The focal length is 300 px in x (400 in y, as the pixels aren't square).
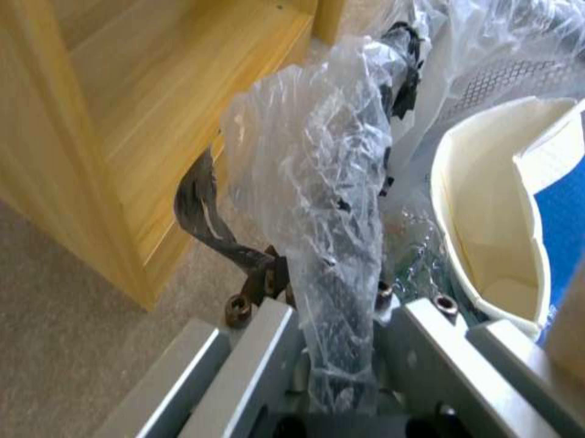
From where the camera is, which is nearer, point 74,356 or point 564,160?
point 564,160

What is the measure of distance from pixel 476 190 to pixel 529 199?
0.03 meters

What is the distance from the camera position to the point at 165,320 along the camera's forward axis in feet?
1.40

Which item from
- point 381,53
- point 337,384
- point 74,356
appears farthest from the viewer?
point 74,356

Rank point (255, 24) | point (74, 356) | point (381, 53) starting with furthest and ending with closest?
point (255, 24), point (74, 356), point (381, 53)

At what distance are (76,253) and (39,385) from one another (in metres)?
0.13

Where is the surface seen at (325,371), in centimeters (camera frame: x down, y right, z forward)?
(3.6, 1.1, 9.4)

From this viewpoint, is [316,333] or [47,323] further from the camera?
[47,323]

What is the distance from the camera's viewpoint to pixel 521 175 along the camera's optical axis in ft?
0.56

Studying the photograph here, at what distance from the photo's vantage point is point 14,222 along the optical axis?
0.44m

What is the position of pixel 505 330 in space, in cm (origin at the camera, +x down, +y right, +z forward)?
(2.3, 5.8, 8.0)

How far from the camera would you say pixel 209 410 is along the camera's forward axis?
0.222 ft

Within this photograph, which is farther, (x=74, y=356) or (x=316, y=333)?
(x=74, y=356)

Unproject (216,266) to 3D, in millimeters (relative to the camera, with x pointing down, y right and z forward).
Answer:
(55, -118, 471)

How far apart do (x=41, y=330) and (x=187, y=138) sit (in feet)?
0.90

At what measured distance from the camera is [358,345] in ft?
0.31

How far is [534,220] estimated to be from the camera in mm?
167

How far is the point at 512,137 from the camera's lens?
0.18 m

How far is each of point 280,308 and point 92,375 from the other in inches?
15.93

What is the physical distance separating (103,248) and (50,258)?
0.17 meters

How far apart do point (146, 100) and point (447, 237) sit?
45.9 cm

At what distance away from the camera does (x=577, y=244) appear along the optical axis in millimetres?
178

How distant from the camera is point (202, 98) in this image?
1.617ft
